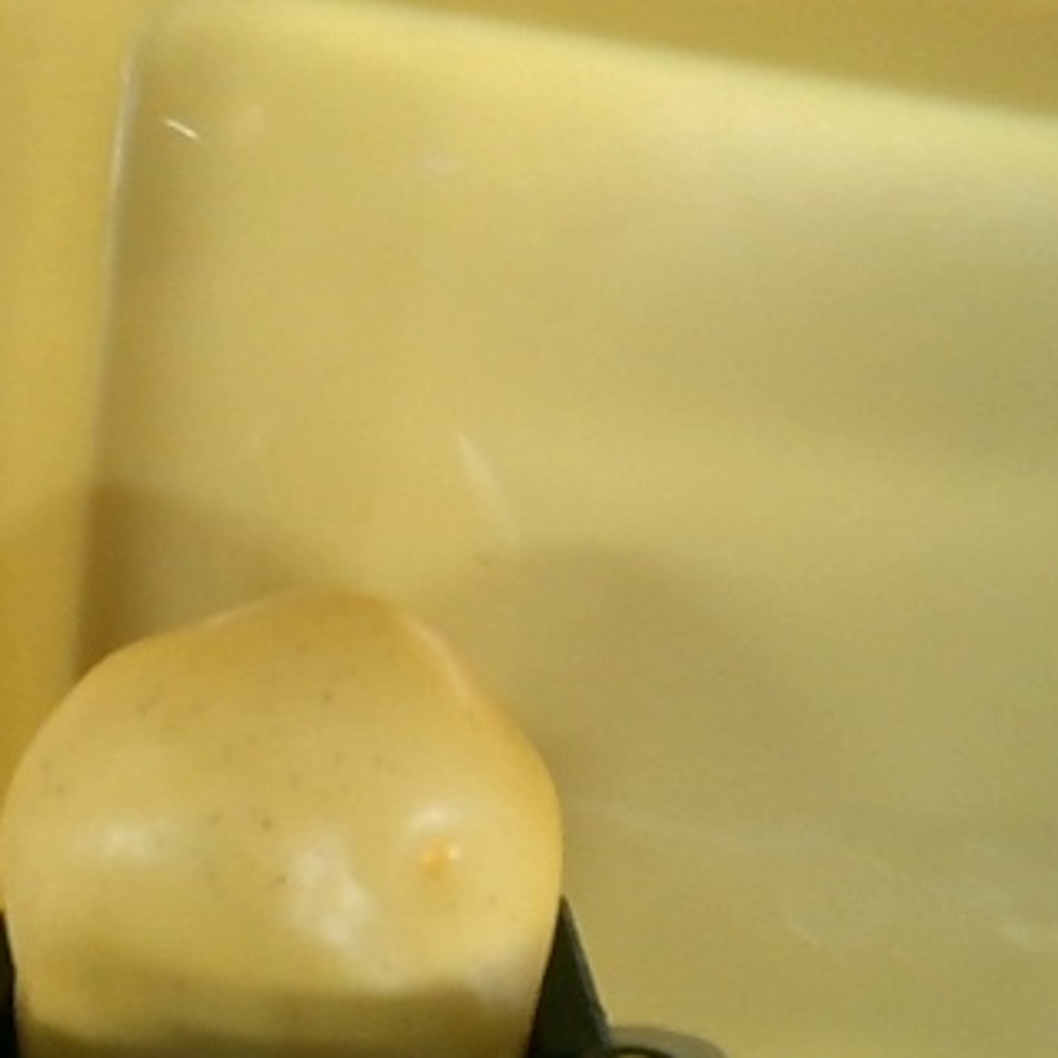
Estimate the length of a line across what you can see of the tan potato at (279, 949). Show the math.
Actual span ≈ 5.2 cm
Opposite edges: (11, 949), (550, 949)
Apparent span = 550 - 11 = 539 px
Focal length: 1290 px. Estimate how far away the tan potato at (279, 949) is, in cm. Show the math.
Depth = focal length * actual span / apparent span = 1290 * 5.2 / 539 = 12.4 cm
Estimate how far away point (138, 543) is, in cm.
18.0
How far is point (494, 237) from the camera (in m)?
0.158
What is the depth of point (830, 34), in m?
0.147
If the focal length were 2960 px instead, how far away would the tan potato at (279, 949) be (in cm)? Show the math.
Depth = focal length * actual span / apparent span = 2960 * 5.2 / 539 = 28.6 cm
